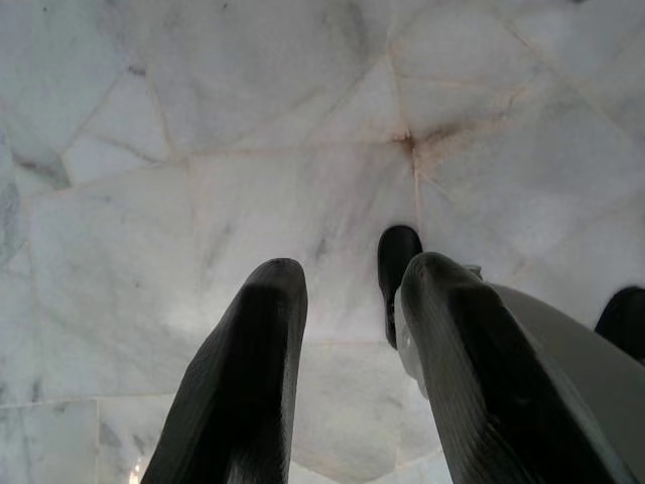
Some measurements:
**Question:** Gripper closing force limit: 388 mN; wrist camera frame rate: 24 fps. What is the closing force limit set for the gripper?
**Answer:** The gripper's closing force limit is 388 mN.

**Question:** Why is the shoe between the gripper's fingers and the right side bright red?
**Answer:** The shoe isn't red; it is black.

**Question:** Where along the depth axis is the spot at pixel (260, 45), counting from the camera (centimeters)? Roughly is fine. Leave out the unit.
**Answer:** 65

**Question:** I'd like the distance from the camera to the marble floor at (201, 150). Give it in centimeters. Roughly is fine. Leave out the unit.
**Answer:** 68

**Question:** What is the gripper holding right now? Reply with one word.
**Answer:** Nothing

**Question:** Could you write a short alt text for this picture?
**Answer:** Two dark gripper fingers point over a pale marble floor, with a person's black shoes at the right.

